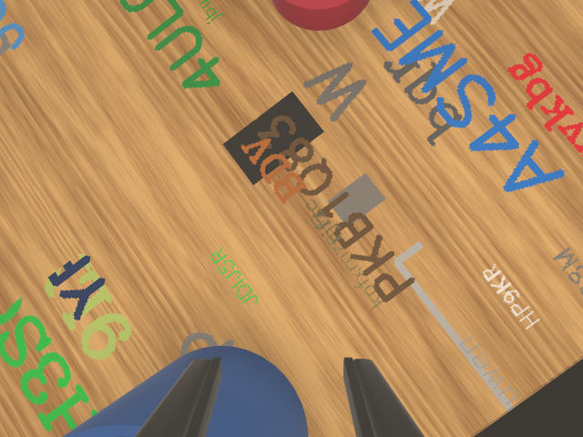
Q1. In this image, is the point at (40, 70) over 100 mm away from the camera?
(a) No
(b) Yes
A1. (b)

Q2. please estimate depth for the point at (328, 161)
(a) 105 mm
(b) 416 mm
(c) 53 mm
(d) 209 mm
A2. (d)

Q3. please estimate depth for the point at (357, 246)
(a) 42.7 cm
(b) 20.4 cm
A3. (b)

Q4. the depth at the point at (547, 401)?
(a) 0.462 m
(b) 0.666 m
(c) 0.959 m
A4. (b)

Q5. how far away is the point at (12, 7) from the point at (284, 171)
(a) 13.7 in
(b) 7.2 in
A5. (b)

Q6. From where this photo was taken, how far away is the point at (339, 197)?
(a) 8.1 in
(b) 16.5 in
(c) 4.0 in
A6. (a)

